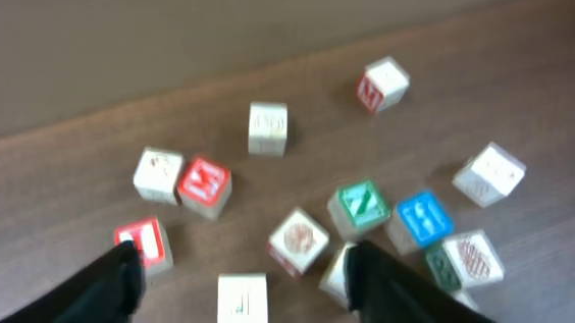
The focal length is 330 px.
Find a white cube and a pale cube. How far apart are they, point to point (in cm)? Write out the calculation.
White cube: at (244, 298), depth ~ 20.2 cm
Pale cube: at (158, 174), depth ~ 24.3 cm
Gap in the image plane ~ 9.6 cm
Depth gap = 24.3 - 20.2 = 4.1 cm
Total distance = sqrt(gap in the image plane**2 + depth gap**2) = sqrt(9.6**2 + 4.1**2) = 10.4 cm
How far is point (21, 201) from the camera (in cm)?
26.2
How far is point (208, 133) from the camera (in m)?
0.295
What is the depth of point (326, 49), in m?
0.350
